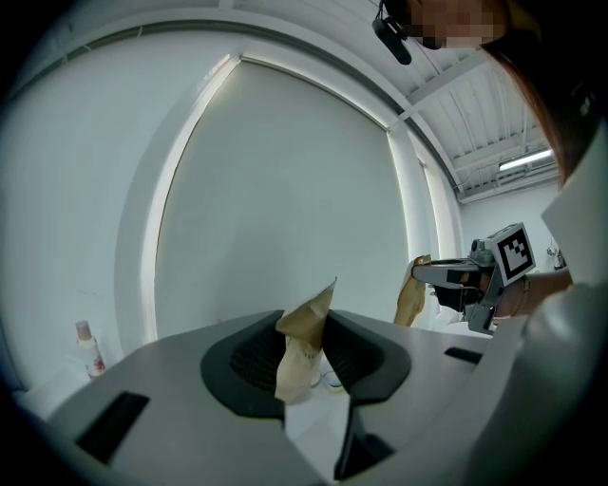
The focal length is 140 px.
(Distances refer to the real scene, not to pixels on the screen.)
What distance is there between the point at <365, 289> and the point at <355, 230>? Roughly is fine.

35 cm

Which is nearer in depth, the point at <184, 205> or the point at <355, 230>?

The point at <184, 205>

Depth of the point at <214, 208> from the viewer? Roughly is fine.

47 cm

What is the distance between the camera and the point at <356, 154>? Roughly is fine.

92 cm

Determine whether the point at <365, 289> or the point at <423, 161> is closer to the camera.

The point at <365, 289>

How far from the camera would you say the point at <186, 135> is? Roughly is fine.

42 cm

